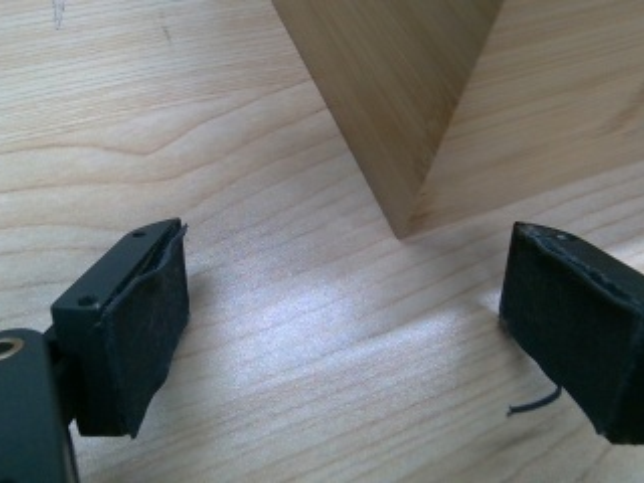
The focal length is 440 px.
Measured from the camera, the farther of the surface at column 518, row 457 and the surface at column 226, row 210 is the surface at column 226, row 210.
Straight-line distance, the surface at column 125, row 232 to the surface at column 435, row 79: 3 inches.
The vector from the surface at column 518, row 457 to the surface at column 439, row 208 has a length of 2 inches.
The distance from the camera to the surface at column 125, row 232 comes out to 4 inches.
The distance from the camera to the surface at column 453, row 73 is 3 inches.
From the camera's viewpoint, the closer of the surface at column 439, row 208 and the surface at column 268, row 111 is the surface at column 439, row 208.
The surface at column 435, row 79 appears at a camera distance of 3 inches.
